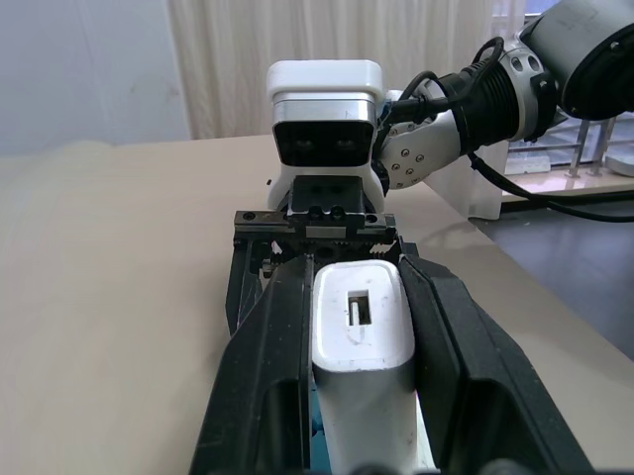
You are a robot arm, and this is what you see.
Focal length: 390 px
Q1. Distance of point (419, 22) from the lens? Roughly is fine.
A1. Roughly 125 centimeters from the viewpoint.

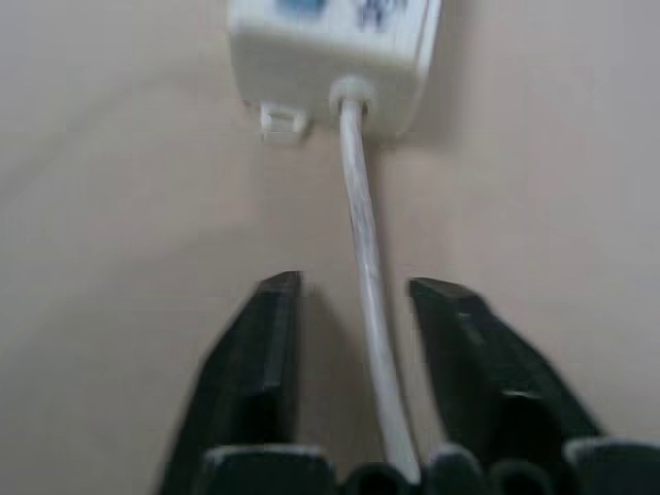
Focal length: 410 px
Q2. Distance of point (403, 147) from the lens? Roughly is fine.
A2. Roughly 14 centimeters from the viewpoint.

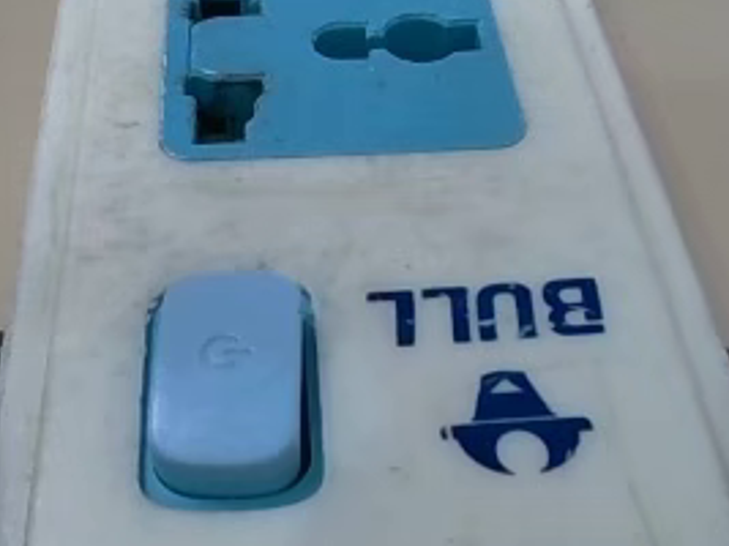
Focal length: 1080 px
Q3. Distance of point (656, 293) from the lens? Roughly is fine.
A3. Roughly 8 centimeters from the viewpoint.

